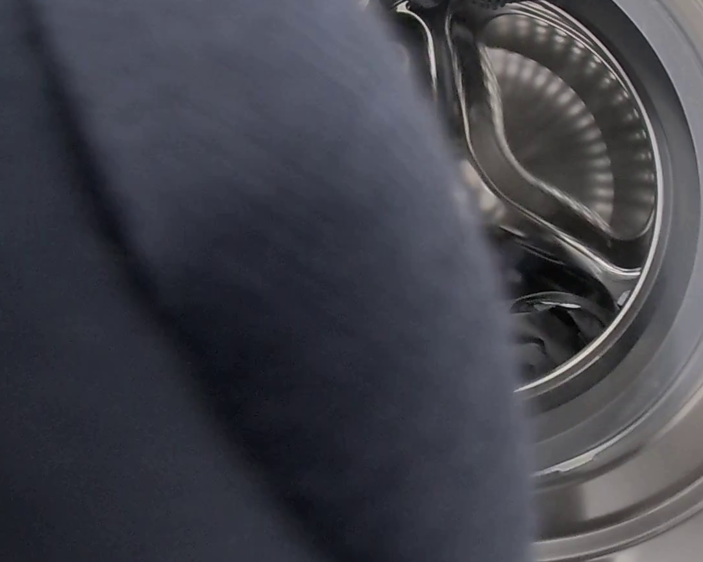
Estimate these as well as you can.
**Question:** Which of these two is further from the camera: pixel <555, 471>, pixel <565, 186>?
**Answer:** pixel <565, 186>

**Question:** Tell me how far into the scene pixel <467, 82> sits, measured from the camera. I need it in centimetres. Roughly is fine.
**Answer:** 38

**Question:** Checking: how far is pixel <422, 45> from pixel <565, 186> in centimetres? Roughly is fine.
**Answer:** 24

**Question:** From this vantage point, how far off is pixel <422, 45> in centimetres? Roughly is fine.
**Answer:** 40

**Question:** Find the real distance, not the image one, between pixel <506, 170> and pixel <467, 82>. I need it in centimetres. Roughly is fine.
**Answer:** 11

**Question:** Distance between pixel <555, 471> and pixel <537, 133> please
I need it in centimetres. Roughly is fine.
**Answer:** 36

